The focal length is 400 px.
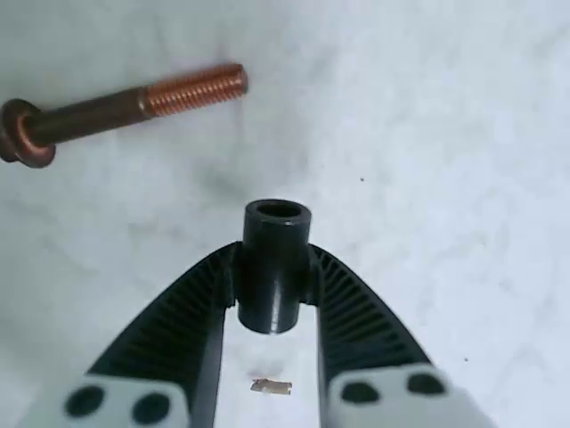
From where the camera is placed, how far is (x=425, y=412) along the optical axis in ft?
0.242

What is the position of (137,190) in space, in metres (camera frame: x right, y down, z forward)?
(-0.061, -0.009, 0.159)

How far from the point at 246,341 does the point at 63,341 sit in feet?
0.304

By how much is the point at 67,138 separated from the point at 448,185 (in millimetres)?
138

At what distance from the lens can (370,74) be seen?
131 mm

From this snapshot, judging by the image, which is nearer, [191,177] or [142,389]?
[142,389]

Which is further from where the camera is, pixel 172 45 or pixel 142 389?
pixel 172 45

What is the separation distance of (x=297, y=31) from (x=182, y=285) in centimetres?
8.6

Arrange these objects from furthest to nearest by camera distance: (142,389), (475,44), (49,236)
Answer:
(49,236), (475,44), (142,389)

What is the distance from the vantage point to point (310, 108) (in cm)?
13.8

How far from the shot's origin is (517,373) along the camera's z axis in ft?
0.633

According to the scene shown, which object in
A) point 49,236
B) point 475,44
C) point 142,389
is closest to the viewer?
point 142,389

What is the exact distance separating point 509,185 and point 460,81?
0.043m

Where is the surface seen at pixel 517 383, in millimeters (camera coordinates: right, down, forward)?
(109, 83, 196)

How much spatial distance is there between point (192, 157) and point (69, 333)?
0.387ft

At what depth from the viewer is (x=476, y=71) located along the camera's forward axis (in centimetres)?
12.8

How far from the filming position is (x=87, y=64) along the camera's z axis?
0.450ft

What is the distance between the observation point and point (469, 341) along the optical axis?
0.604 feet

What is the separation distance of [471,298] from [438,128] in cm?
7.7

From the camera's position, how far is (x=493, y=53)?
12.5 centimetres

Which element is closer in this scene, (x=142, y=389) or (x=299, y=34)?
(x=142, y=389)

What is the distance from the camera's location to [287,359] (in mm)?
197

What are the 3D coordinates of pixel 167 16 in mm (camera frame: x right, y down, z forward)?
(-40, -63, 129)
